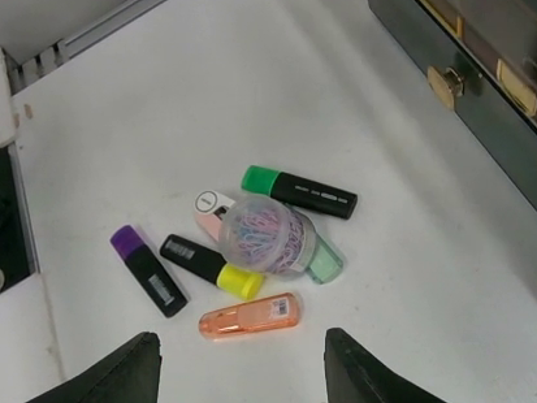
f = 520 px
(1) Dragging the gold handle at (446,83) to the left in the image: toward the centre or away from the centre?
Solution: toward the centre
(2) For the quickest grab of the purple-capped black highlighter at (141,259), should the gripper parked at the right or left edge of the picture be used?
Solution: left
(3) Splitting the picture with one vertical line so the gold handle at (446,83) and the purple-capped black highlighter at (141,259) land on different sides, which side gets the purple-capped black highlighter at (141,259): right or left?
Solution: left
